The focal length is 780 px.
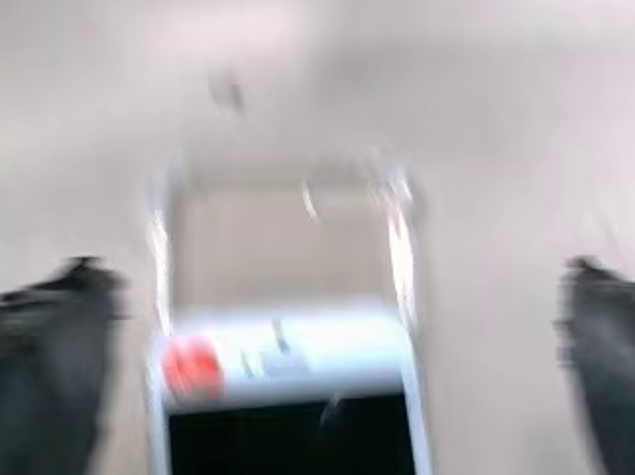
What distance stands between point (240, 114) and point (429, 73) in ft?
0.153

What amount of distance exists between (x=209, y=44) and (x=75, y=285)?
103 mm

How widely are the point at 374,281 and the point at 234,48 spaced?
6.4 cm

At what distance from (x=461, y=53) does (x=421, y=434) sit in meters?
0.091

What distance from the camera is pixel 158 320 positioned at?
163 millimetres

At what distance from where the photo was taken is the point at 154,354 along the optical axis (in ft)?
0.513

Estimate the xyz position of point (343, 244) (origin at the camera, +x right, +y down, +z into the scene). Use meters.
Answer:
(0.005, 0.001, 0.174)

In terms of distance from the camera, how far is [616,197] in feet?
0.606

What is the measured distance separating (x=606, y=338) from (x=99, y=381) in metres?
0.060

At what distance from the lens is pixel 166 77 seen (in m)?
0.179

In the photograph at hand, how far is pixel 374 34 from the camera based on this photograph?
0.189 metres

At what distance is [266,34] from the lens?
7.31 inches

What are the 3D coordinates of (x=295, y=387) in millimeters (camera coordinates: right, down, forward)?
(-4, 30, 154)

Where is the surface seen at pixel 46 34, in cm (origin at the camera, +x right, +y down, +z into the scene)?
(-6.3, -4.7, 17.6)

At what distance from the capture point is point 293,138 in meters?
0.180

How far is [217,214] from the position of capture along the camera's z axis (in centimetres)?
17.3

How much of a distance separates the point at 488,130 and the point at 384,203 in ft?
0.103

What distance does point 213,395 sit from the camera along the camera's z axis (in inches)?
5.94
